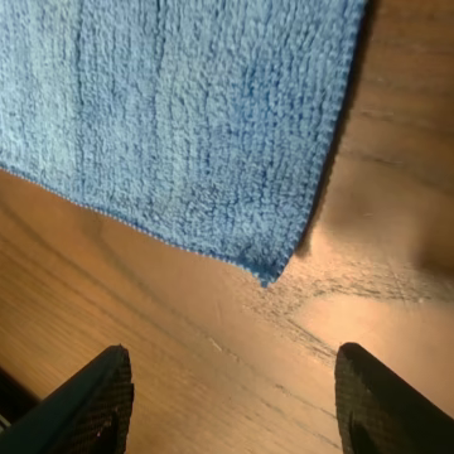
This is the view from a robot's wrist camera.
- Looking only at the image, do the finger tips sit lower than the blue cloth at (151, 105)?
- Yes.
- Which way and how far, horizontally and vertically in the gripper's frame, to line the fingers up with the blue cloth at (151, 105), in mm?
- It's 26 mm to the left and 50 mm up.
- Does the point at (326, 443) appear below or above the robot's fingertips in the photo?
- In the photo, the point at (326, 443) is below the robot's fingertips.
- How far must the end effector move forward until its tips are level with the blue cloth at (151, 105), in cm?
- The blue cloth at (151, 105): 7.2 cm.
